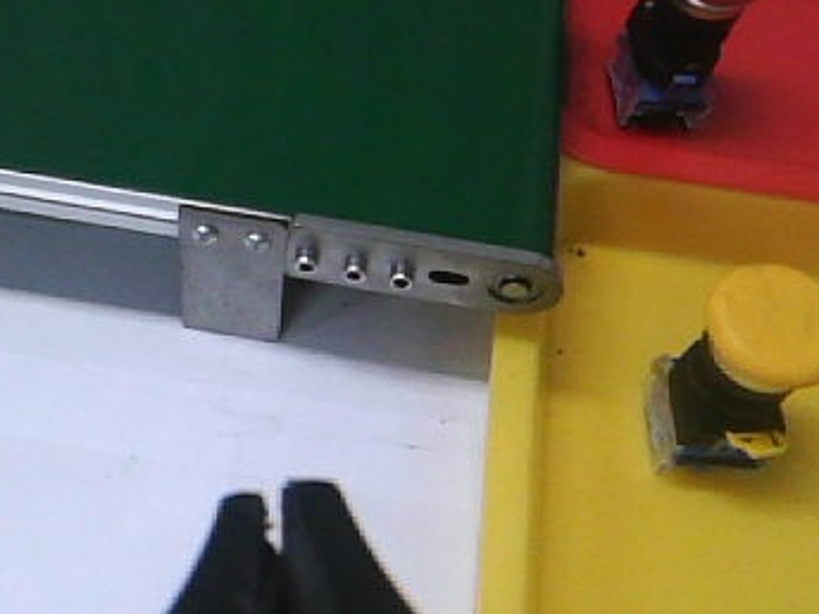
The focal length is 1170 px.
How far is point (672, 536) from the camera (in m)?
0.365
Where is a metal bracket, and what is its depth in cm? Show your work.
Position in the image: (232, 251)
Endpoints: (182, 269), (284, 276)
Apparent size = √((284 - 182)² + (276 - 269)²) = 102 px
Physical size ≈ 3.3 cm
Depth = focal length · physical size / apparent size = 1170 · 3.3 / 102 = 37.9 cm
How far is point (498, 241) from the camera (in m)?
0.339
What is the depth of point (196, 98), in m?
0.365
